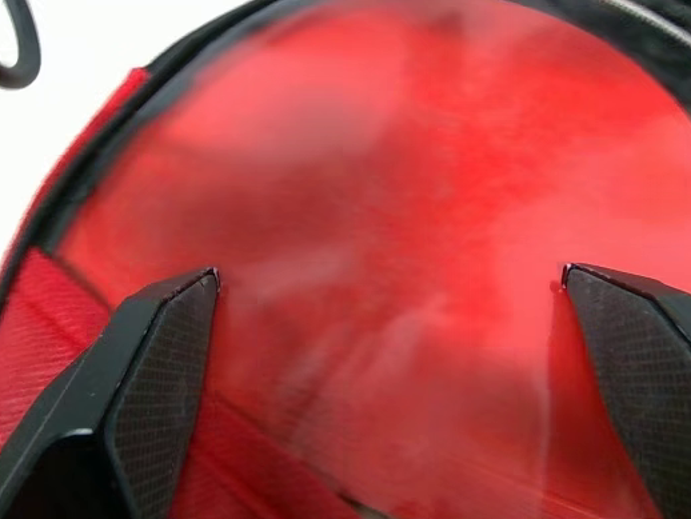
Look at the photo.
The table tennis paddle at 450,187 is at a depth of 0.12 metres.
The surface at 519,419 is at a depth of 0.10 metres.
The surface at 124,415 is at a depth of 0.06 metres.
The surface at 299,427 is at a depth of 0.09 metres.
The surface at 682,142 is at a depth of 0.13 metres.
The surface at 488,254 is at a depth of 0.11 metres.
